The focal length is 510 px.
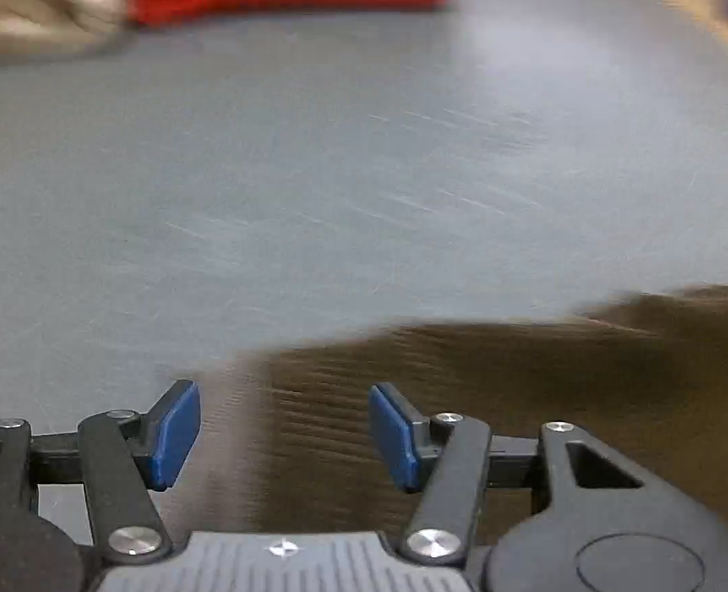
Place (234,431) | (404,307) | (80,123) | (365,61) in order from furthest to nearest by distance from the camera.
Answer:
(365,61) → (80,123) → (404,307) → (234,431)

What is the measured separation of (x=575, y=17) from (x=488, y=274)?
33.12 inches

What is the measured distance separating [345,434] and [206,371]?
4.43 inches

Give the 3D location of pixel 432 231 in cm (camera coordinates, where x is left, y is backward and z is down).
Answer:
(-6.0, -44.0, -5.6)

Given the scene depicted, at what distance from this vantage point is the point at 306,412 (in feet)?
0.948

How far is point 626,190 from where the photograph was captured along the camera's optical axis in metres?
0.510

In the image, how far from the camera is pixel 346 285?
1.284 feet

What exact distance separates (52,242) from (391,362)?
0.320m

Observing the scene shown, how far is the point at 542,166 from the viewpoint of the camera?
20.55 inches

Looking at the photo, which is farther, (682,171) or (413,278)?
(682,171)

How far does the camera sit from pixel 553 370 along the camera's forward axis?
0.311 m

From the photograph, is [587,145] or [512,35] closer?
[587,145]

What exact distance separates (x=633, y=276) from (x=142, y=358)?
0.422 m

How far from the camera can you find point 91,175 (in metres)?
0.460

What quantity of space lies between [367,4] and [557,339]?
727mm

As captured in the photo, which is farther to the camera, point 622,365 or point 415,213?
point 415,213

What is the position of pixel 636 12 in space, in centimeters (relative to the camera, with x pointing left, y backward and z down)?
(-73.8, -102.9, -70.7)

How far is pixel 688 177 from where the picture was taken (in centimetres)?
54.5

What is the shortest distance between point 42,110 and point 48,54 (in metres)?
0.215

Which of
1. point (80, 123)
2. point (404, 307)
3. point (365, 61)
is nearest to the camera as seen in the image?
point (404, 307)

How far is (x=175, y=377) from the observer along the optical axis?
1.070ft

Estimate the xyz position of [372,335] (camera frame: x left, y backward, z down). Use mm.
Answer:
(-6, -333, 26)

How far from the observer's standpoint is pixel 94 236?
40.5cm
